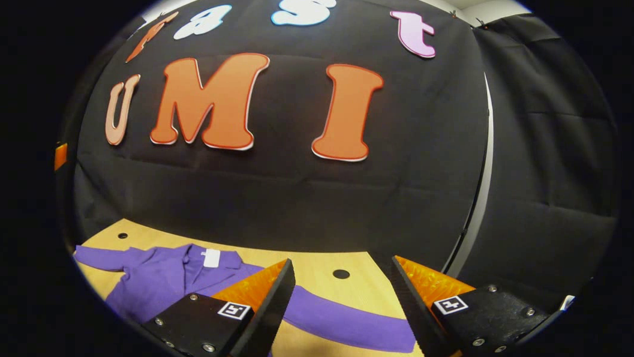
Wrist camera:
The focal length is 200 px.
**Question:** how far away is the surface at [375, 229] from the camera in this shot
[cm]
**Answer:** 62.8 cm.

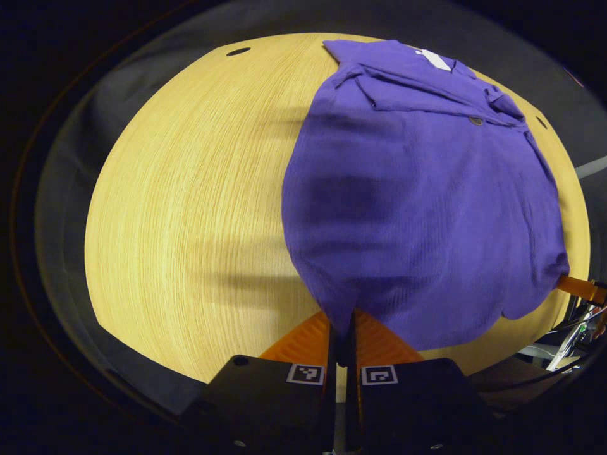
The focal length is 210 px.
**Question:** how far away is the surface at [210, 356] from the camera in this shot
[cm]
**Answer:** 14.6 cm.

